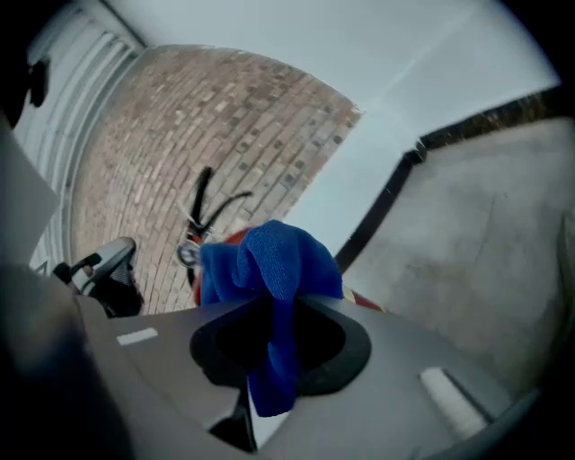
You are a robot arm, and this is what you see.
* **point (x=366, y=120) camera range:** 473 mm
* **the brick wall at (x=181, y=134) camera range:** 467 mm
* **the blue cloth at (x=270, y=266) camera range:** 96 mm
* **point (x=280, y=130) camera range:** 483 mm
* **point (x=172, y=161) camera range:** 483 mm
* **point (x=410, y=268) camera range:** 295 mm
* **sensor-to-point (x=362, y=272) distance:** 439 mm
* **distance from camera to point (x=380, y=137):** 466 mm
